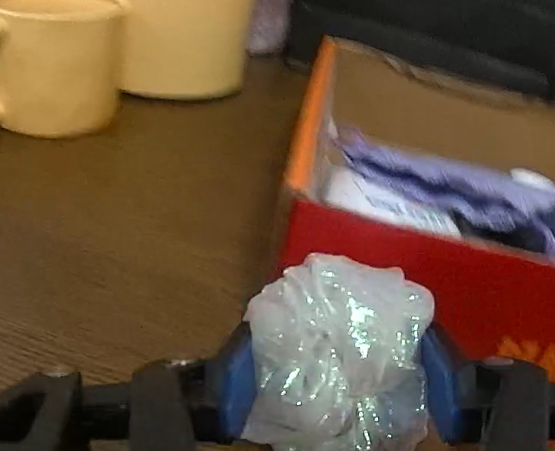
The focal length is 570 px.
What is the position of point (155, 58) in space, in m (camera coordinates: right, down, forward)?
(-0.089, -0.118, 0.389)

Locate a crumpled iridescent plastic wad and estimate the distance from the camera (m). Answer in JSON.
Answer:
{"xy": [340, 361], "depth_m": 0.128}

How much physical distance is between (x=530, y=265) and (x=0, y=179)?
26.1 cm

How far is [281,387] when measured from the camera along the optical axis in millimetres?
128

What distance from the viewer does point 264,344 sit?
0.13 meters

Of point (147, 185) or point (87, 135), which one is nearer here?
point (147, 185)

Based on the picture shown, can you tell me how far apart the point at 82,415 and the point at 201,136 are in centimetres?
29.4

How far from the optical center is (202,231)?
0.28 meters

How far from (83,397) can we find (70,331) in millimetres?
120

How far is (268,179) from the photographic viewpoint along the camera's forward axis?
0.34 metres

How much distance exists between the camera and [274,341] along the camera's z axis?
132 mm

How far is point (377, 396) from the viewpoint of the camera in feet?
0.41

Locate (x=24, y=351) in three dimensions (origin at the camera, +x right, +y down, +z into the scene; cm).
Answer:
(-9.4, 4.7, 19.3)

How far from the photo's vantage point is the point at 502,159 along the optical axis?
391 mm

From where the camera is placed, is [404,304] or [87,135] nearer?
[404,304]

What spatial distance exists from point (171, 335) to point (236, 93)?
0.910 feet

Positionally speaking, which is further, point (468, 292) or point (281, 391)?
point (468, 292)

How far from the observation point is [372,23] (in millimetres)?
513
